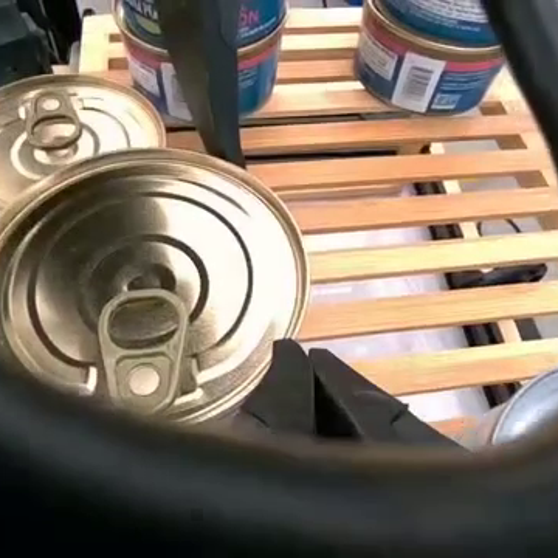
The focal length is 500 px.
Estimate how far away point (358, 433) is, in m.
0.068
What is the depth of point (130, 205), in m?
0.137
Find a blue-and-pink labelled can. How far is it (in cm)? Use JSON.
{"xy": [430, 76], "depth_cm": 25.4}
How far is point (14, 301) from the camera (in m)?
0.123
